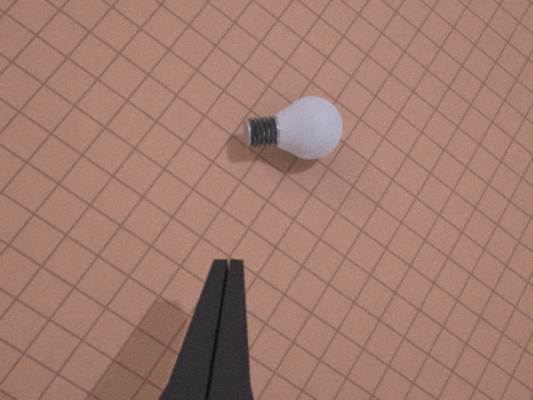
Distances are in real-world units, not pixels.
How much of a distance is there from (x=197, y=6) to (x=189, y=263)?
108 millimetres

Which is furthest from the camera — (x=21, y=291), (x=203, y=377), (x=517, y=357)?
(x=517, y=357)

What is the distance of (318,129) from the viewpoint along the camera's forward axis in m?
0.147

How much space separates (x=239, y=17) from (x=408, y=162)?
0.325ft

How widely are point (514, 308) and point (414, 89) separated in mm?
113

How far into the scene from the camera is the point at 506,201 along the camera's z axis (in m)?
0.190

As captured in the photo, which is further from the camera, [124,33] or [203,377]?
[124,33]

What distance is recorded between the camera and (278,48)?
0.173 m

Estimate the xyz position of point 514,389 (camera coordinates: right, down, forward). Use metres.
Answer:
(0.113, 0.086, 0.180)

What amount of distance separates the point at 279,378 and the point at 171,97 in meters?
0.122

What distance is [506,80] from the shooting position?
19.7 centimetres

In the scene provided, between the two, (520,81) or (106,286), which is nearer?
(106,286)

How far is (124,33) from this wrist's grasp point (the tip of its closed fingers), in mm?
111

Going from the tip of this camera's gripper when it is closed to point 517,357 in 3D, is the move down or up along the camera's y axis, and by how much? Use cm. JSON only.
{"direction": "down", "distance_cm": 5.1}

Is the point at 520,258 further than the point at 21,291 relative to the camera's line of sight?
Yes

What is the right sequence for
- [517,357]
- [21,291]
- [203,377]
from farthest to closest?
[517,357] > [21,291] > [203,377]

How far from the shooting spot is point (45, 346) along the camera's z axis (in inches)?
5.63

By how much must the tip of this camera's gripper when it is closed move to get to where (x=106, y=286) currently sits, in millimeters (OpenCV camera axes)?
(-50, 11, 35)

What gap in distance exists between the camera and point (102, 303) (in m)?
0.148

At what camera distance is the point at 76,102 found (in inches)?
6.05

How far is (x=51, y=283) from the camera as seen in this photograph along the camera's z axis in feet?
0.477

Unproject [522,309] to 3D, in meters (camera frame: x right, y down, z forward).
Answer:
(0.120, 0.051, 0.185)

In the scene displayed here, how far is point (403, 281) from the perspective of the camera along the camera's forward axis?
0.572ft

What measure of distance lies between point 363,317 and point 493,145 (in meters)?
0.105

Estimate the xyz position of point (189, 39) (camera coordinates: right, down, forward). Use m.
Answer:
(-0.032, -0.067, 0.165)

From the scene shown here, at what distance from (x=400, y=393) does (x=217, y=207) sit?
0.111m

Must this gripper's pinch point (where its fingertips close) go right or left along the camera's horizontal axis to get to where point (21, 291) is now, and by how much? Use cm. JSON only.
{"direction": "left", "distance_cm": 7.8}
